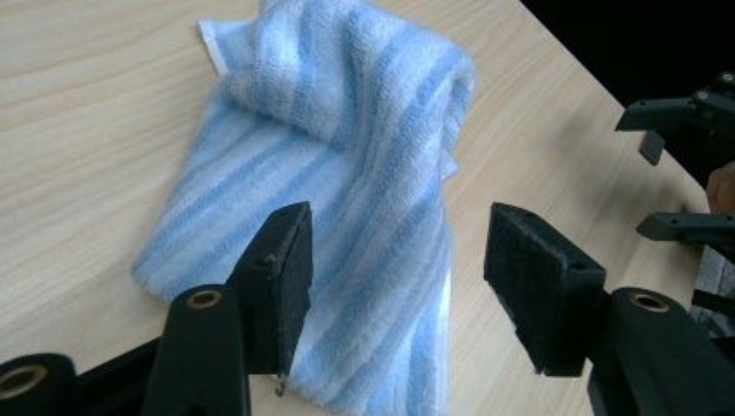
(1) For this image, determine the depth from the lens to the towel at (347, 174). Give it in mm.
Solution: 158 mm
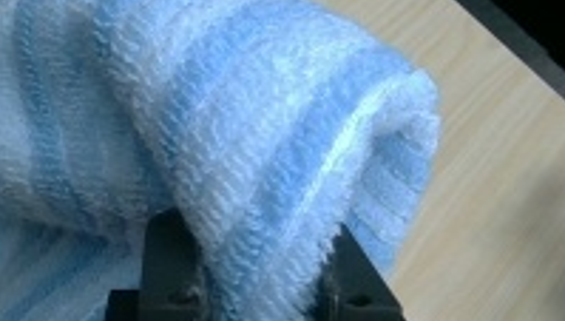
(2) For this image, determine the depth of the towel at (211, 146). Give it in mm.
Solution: 86 mm
